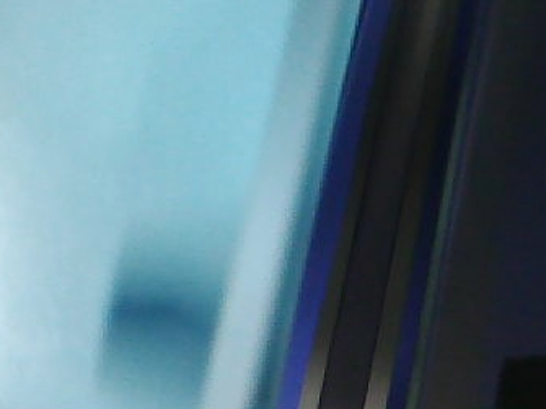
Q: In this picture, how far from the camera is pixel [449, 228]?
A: ~8.8 in
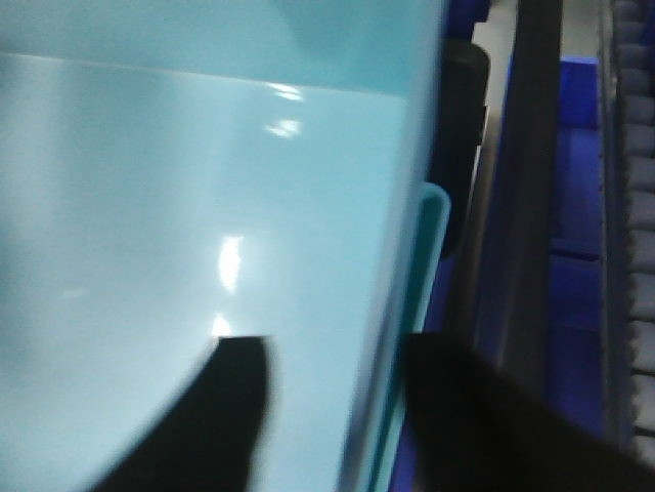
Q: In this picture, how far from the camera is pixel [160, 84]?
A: ~9.3 in
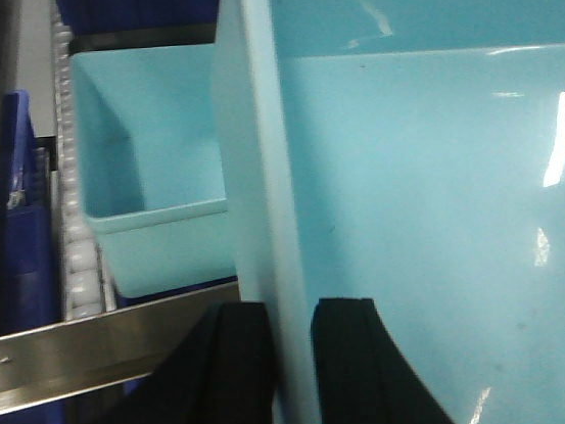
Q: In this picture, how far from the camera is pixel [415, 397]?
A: ~3.2 in
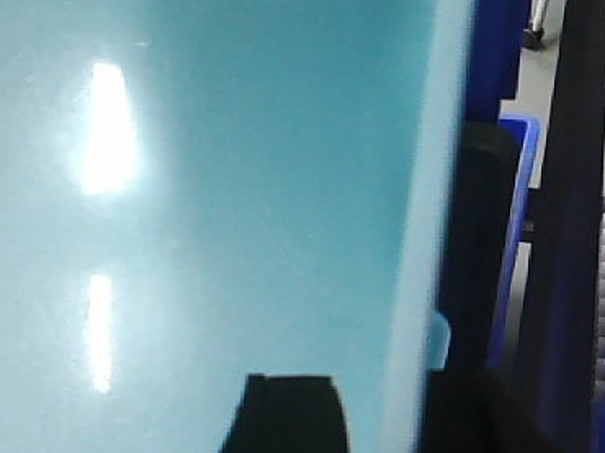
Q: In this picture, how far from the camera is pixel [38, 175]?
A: ~8.8 in
